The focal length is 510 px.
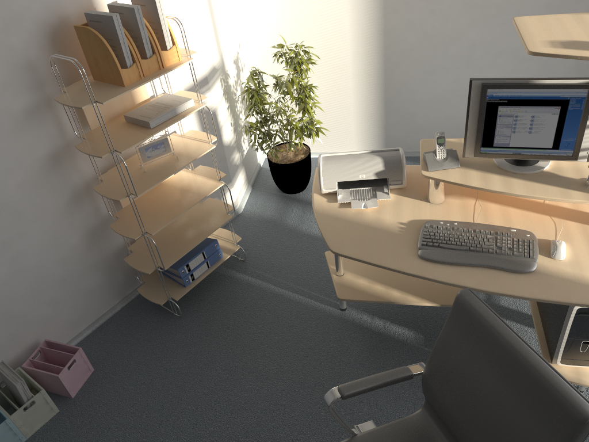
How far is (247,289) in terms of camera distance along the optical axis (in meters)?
3.17

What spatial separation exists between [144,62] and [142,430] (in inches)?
69.6

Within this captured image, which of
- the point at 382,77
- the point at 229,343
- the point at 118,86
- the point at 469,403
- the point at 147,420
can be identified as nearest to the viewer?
the point at 469,403

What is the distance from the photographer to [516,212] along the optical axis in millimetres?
2311

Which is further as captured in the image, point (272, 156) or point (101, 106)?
point (272, 156)

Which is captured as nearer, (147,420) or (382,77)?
(147,420)

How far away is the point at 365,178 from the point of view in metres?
2.53

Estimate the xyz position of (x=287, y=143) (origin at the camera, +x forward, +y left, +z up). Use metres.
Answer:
(3.96, 0.06, 0.60)

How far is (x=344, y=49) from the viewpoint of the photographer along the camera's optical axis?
374cm

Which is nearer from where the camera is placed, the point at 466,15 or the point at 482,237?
the point at 482,237

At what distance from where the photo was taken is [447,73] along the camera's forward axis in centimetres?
371

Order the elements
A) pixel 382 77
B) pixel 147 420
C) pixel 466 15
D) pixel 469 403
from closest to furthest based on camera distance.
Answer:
pixel 469 403 < pixel 147 420 < pixel 466 15 < pixel 382 77

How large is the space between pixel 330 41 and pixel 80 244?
88.0 inches

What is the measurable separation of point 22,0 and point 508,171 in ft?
7.48

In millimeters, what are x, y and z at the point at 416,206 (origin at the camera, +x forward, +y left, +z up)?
(2435, -581, 70)

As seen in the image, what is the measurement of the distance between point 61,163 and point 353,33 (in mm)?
2198

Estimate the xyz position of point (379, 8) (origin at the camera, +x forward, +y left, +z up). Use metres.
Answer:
(3.52, -0.59, 1.47)

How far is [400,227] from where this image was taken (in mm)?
2323

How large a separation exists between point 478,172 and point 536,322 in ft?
2.77

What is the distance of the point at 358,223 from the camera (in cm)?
238

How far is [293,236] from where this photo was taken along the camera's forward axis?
3.53 metres

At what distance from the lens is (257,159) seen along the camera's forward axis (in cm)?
429

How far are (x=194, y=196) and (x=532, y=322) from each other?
6.47 feet
